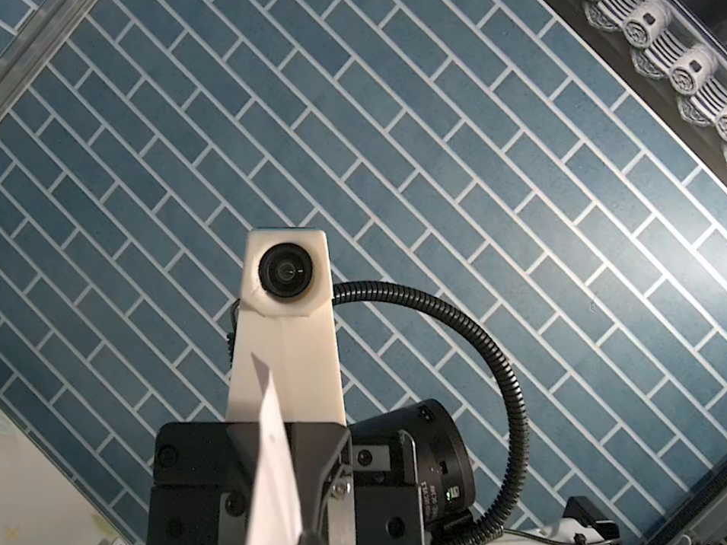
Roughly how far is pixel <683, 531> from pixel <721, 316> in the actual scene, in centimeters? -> About 25.8 cm apart.
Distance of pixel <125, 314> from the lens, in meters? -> It's about 0.666 m away.
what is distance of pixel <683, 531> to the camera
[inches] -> Its depth is about 28.0 in.
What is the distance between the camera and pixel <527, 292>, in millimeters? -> 714 mm.
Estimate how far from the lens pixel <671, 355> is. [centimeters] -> Estimated at 73.4 cm.
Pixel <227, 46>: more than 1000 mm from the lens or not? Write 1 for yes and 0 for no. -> 0
